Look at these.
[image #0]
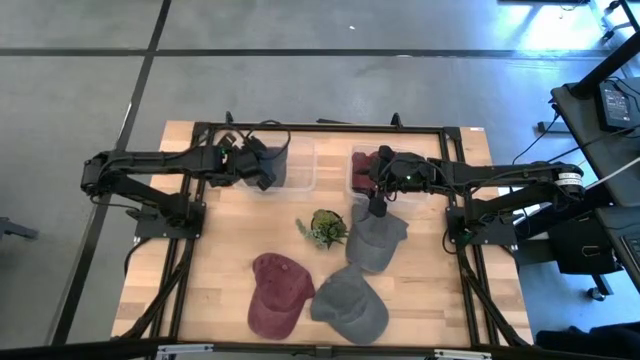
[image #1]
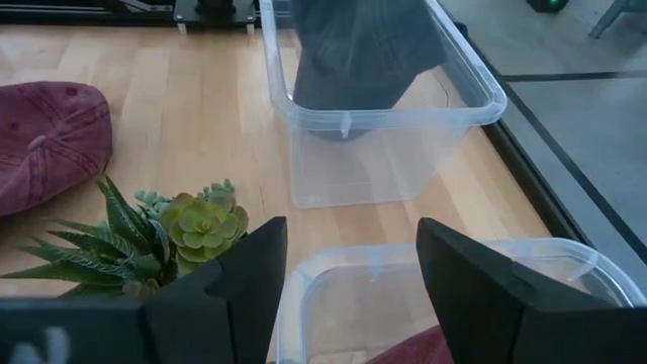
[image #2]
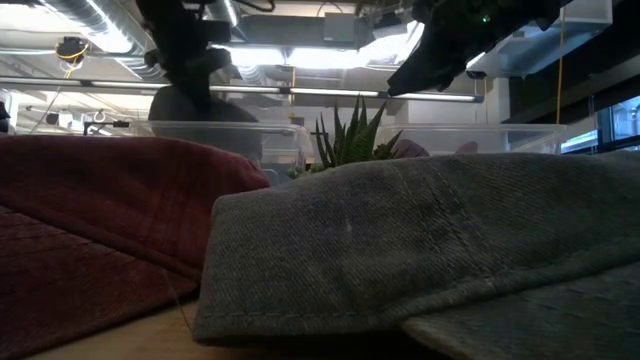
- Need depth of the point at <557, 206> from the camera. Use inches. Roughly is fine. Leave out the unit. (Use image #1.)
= 15
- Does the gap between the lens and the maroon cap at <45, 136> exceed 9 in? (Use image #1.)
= Yes.
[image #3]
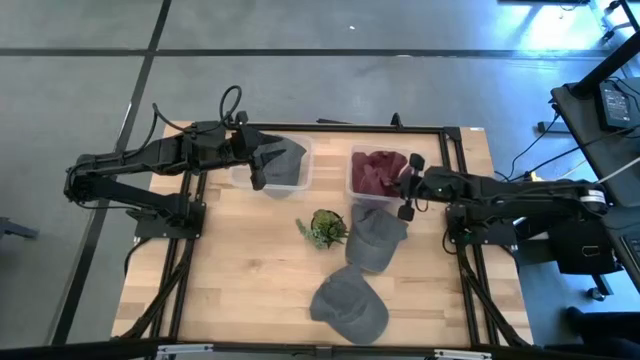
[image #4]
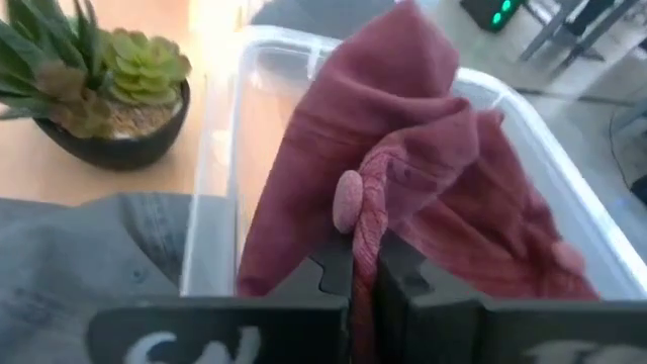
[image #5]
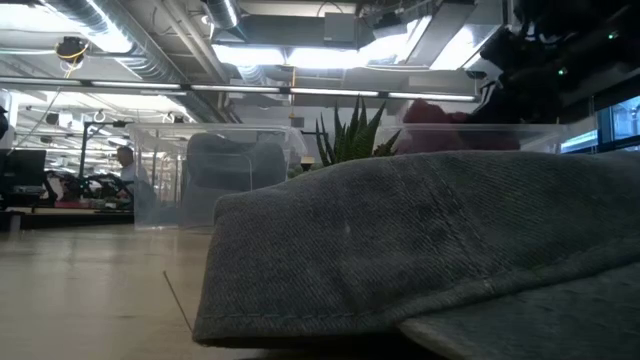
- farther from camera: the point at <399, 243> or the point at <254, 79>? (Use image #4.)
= point at <254, 79>
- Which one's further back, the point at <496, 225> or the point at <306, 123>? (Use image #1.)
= point at <496, 225>
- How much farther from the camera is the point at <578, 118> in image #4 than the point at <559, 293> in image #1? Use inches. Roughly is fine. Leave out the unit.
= 94
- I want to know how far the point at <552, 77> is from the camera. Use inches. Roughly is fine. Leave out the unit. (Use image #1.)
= 85
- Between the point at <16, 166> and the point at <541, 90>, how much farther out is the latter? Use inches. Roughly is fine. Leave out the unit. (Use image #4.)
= 91
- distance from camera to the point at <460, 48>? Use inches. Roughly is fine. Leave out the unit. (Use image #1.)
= 12
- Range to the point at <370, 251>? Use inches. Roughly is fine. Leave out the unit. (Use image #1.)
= 7
